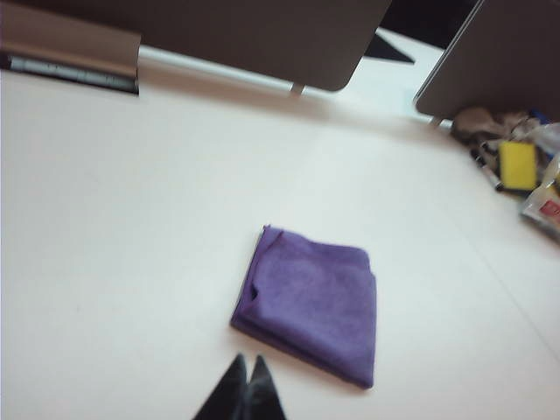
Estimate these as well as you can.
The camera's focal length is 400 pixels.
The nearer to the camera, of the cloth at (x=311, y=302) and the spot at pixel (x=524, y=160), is the cloth at (x=311, y=302).
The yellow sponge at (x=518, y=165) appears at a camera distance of 34.1 inches.
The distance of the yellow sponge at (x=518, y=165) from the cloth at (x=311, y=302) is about 26.6 inches.
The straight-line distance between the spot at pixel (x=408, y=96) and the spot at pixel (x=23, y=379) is 41.0 inches.
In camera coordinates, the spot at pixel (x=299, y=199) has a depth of 22.5 inches.
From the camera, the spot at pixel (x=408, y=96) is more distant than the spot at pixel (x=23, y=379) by 31.2 inches.
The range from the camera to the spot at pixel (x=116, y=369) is 12.5 inches.
